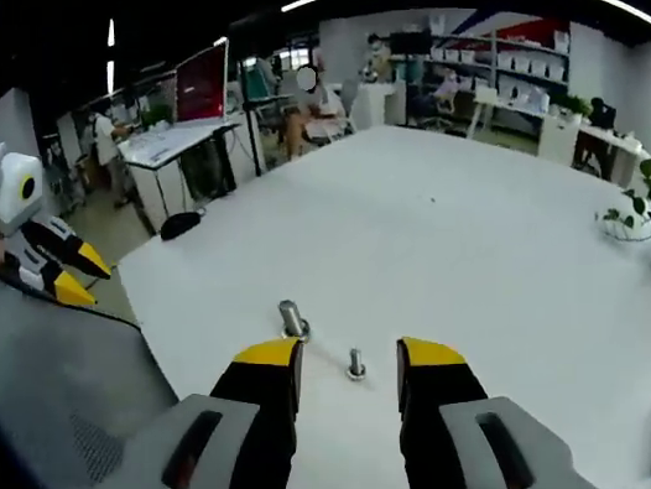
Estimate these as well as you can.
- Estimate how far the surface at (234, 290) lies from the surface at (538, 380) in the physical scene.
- 0.446 m
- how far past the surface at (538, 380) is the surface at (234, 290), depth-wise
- 0.194 m
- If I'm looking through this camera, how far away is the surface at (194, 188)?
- 2.219 m
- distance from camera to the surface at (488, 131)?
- 3.550 m
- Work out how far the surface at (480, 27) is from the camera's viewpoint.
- 2.962 m
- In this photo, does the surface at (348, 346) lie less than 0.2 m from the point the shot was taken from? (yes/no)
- no
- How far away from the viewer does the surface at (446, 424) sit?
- 0.046 m
